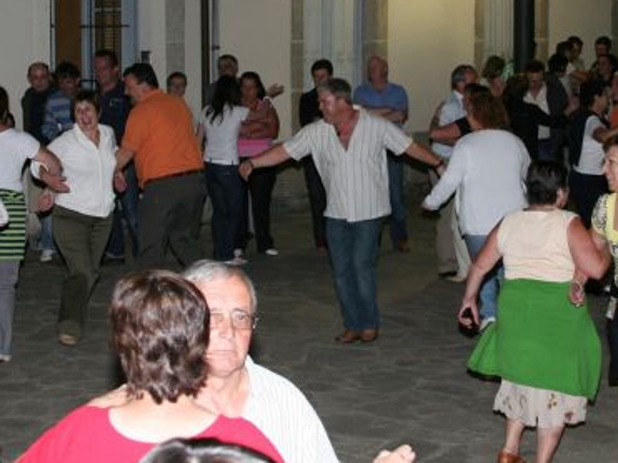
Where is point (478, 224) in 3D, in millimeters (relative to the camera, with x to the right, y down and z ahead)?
(1141, -50, 9945)

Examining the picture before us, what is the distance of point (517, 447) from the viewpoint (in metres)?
7.74

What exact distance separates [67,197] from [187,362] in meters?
6.68

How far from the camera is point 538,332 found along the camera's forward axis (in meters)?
7.27

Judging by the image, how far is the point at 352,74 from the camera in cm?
1936

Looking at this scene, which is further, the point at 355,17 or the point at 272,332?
the point at 355,17

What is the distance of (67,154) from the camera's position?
399 inches

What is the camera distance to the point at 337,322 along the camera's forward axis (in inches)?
450

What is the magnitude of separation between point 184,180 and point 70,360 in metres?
1.97

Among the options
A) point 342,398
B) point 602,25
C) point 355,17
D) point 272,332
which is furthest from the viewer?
point 602,25

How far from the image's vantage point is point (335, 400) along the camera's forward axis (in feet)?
30.1

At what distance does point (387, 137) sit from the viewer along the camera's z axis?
33.9 ft

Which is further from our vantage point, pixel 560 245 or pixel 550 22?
pixel 550 22

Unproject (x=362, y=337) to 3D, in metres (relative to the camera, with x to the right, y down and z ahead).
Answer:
(0.39, 0.76, 10.75)

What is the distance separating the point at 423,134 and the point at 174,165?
8750mm

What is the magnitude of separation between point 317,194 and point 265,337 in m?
3.76

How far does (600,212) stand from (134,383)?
12.9 feet

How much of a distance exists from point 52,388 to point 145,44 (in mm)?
7791

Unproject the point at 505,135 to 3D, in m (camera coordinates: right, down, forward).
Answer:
(1.33, -0.65, 9.98)

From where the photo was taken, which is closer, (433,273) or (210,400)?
(210,400)

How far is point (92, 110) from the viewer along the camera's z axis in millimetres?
10134

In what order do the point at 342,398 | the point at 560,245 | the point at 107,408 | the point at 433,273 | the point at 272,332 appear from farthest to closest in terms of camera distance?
the point at 433,273, the point at 272,332, the point at 342,398, the point at 560,245, the point at 107,408

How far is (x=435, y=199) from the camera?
9898mm
